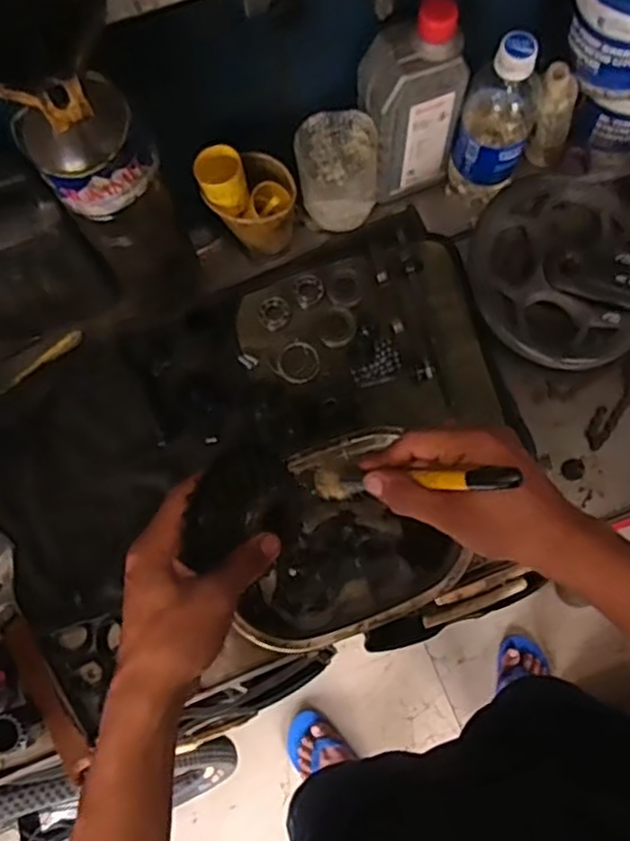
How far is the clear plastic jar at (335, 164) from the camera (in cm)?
63.4
